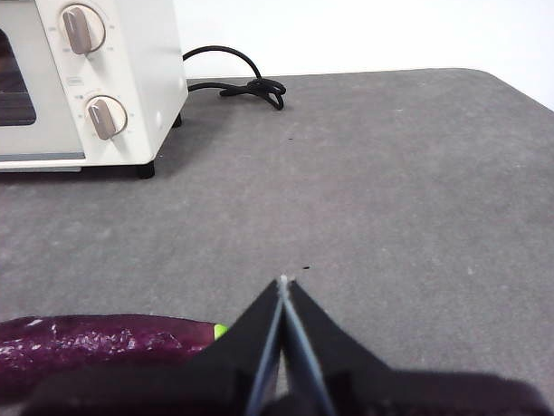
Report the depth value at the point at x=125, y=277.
The camera is 0.316 metres from the point at x=125, y=277.
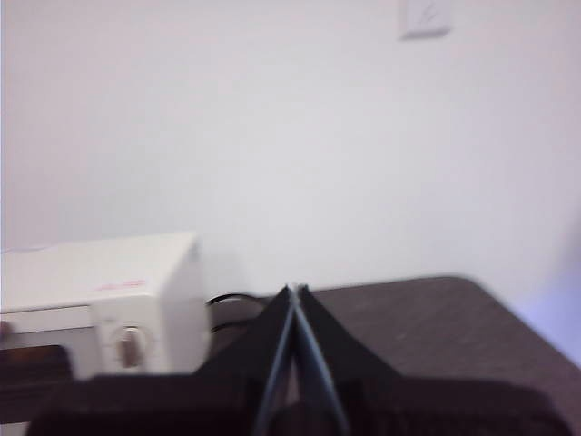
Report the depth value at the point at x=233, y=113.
The camera is 0.745 metres from the point at x=233, y=113.
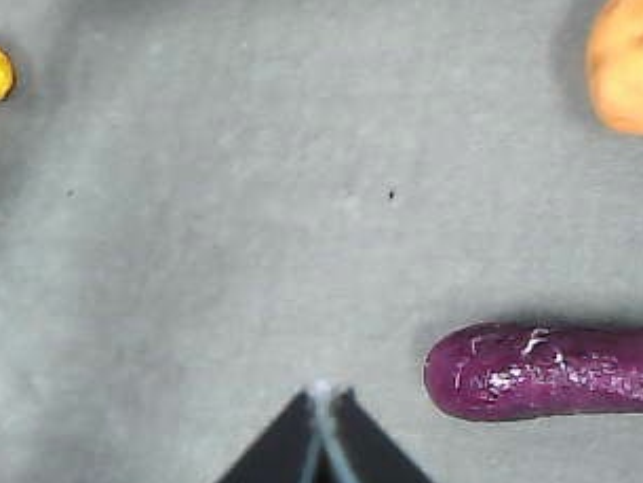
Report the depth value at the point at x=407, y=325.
The camera is 0.461 metres from the point at x=407, y=325.
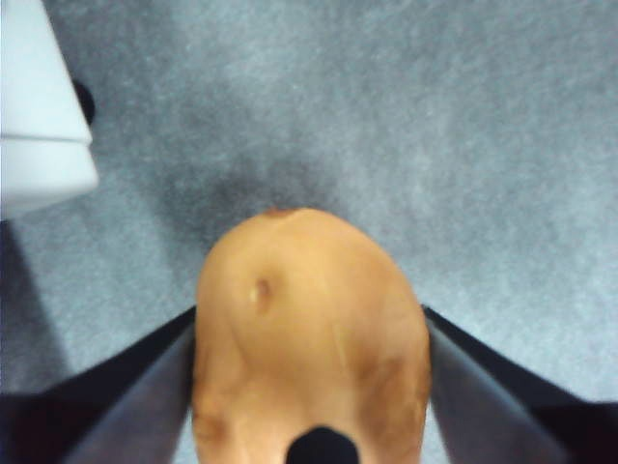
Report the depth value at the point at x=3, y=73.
The camera is 0.087 metres from the point at x=3, y=73.
